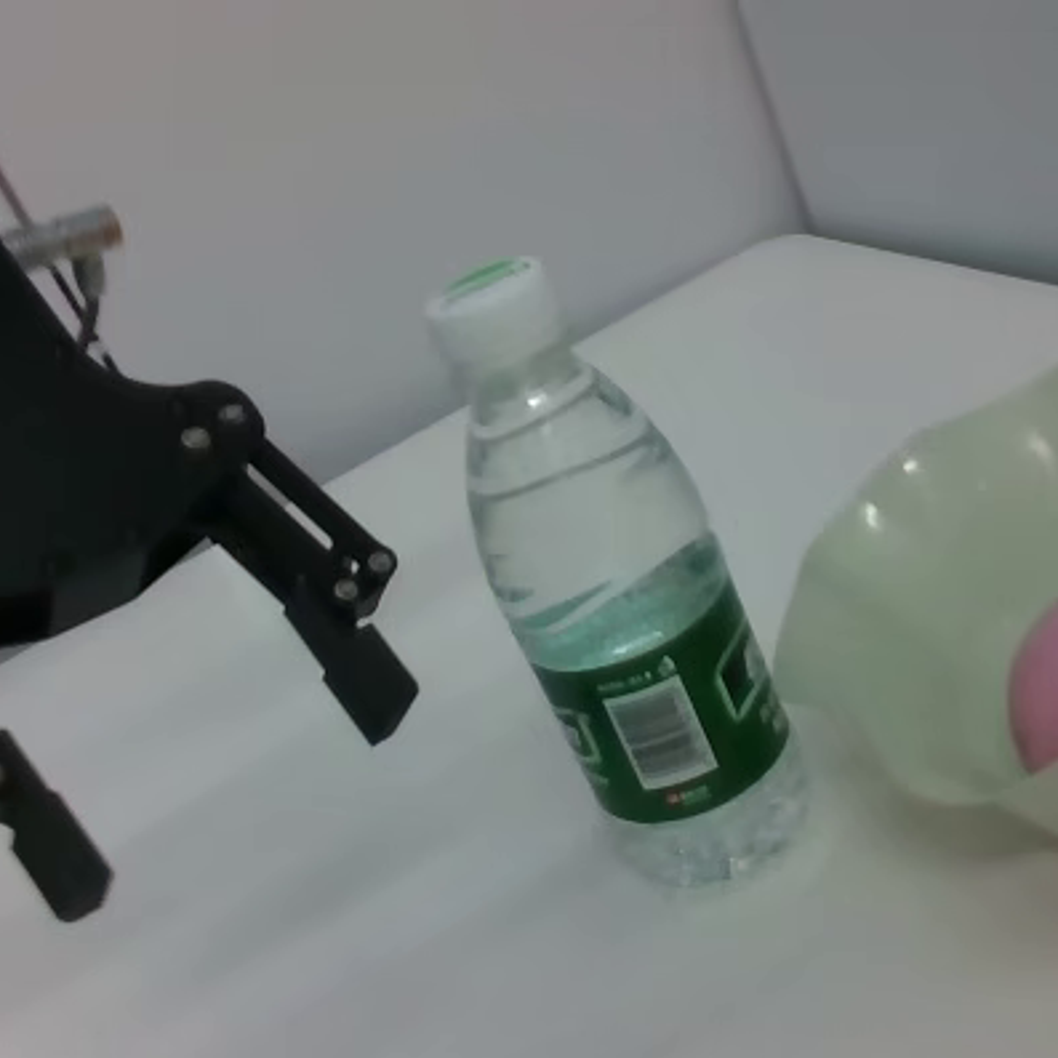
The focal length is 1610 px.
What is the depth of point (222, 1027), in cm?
48.7
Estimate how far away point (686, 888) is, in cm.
45.6
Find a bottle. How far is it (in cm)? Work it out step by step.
Location: (600, 552)
Opposite edges: (466, 279), (754, 868)
Span in the image = √((754 − 466)² + (868 − 279)²) = 656 px
Physical span ≈ 17.8 cm
Distance = focal length × physical span ÷ span in the image = 1610 × 17.8 ÷ 656 = 43.7 cm
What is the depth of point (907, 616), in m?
0.472
